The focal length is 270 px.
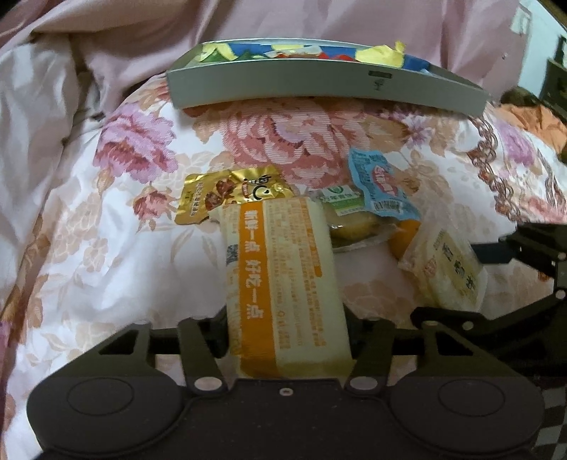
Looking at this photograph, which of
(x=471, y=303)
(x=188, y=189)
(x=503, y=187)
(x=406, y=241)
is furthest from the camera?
(x=503, y=187)

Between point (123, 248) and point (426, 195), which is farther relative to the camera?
point (426, 195)

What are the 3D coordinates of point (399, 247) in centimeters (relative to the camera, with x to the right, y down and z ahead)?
(8.6, 0.2, 18.9)

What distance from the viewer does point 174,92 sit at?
0.580 feet

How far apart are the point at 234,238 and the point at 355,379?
0.298 feet

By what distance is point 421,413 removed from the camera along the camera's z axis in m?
0.044

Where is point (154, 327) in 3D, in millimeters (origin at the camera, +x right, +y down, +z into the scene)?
(-83, 53, 147)

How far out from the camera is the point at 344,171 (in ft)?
0.810

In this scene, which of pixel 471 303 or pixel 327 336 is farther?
pixel 471 303

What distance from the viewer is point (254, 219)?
13.8cm

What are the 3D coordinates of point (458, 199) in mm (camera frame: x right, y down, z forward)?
(187, -49, 242)

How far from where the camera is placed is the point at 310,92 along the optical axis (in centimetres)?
19.9

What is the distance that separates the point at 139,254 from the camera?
18.2 cm

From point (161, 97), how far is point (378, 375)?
297mm

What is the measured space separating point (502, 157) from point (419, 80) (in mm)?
191

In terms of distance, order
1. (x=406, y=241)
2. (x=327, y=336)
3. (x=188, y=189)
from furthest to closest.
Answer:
(x=188, y=189), (x=406, y=241), (x=327, y=336)

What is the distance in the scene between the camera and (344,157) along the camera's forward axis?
10.07 inches

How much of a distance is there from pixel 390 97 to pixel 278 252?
19.6 centimetres

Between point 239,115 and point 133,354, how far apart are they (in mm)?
230

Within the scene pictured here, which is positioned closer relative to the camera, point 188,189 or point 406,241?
point 406,241

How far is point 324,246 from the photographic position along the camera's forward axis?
0.423 ft

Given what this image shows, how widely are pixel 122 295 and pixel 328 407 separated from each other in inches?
6.46

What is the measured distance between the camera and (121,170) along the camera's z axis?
21.1cm
